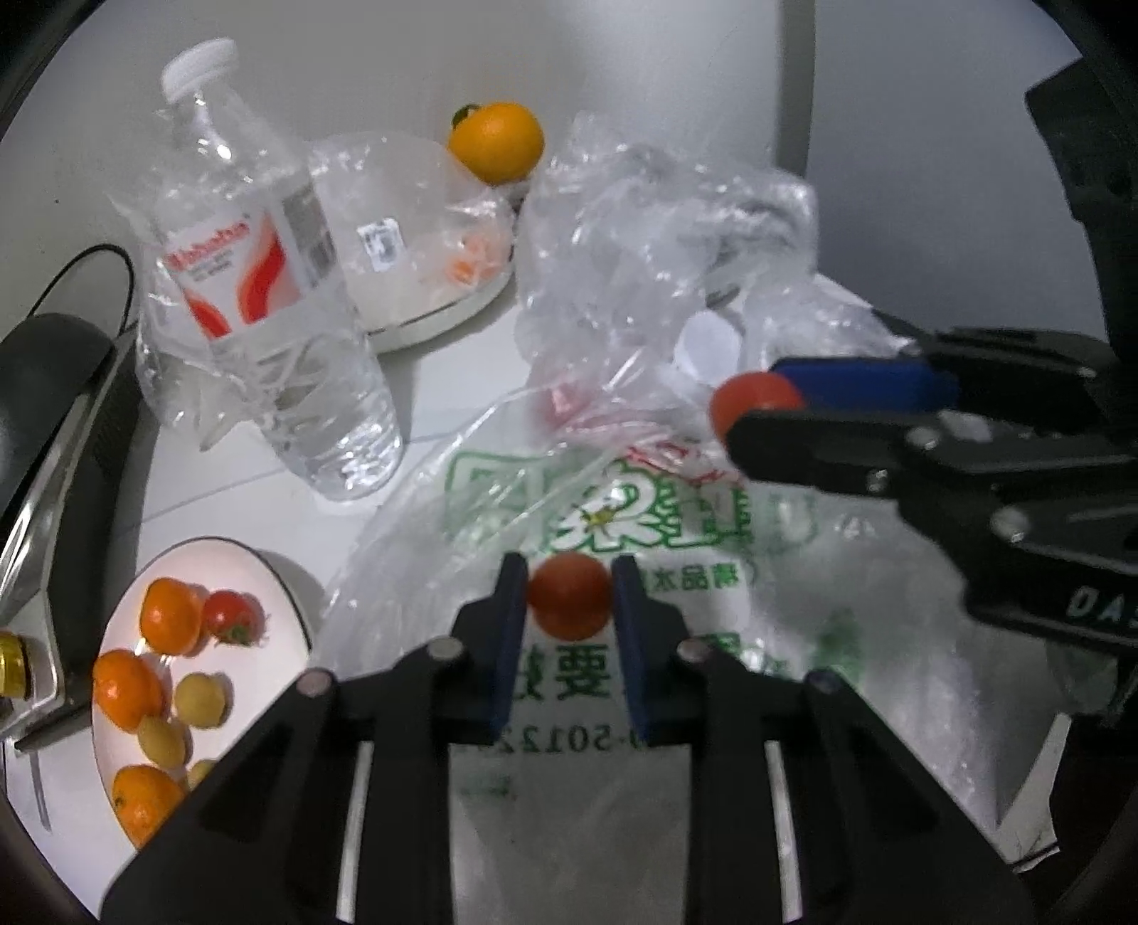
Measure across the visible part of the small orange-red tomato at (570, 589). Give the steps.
True size ≈ 2.7 cm
Edge pixels: (570, 551), (570, 642)
Apparent size = 642 - 551 = 91 px
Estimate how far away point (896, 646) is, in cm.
13.1
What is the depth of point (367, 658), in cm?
11.7
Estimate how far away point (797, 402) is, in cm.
10.5
